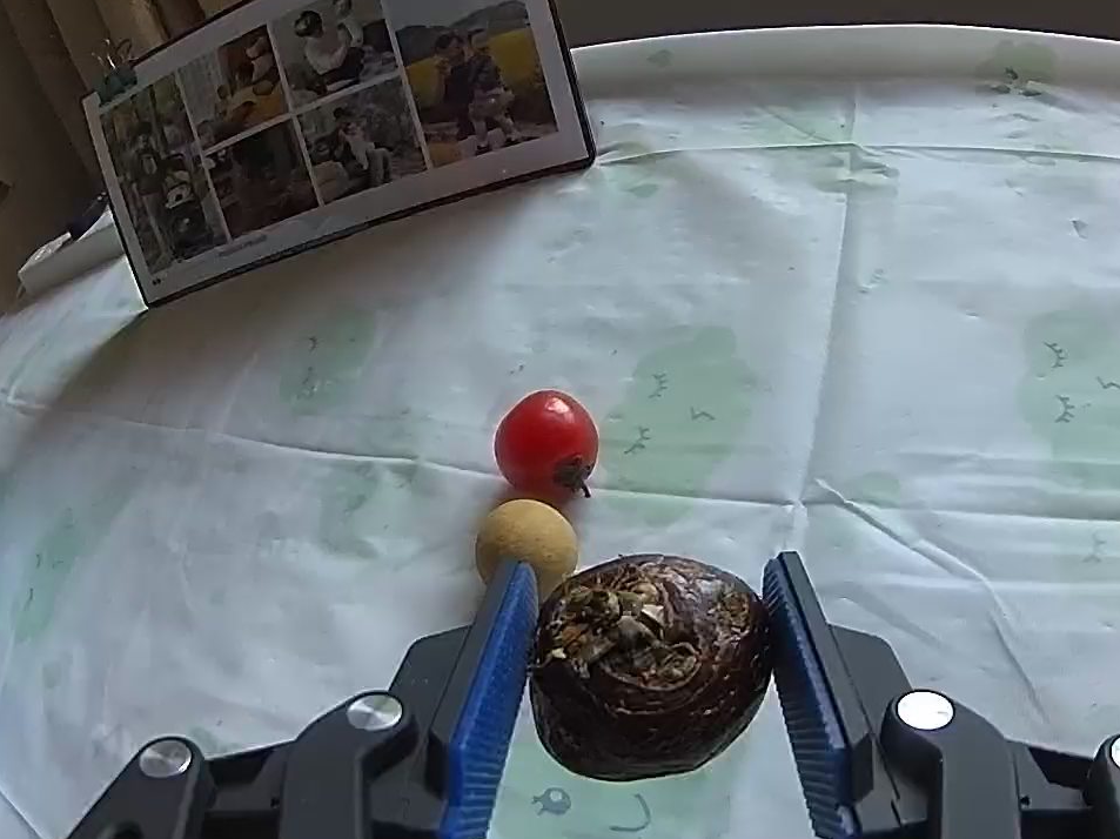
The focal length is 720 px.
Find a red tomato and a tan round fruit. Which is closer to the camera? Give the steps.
Red tomato: at (548, 434), depth ≈ 19.1 cm
Tan round fruit: at (535, 535), depth ≈ 16.8 cm
Compare the depths: 16.8 < 19.1
Answer: tan round fruit
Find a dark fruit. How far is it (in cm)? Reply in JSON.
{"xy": [652, 656], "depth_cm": 10.3}
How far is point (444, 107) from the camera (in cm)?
33.3
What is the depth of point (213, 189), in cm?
34.4
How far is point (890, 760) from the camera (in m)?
0.07
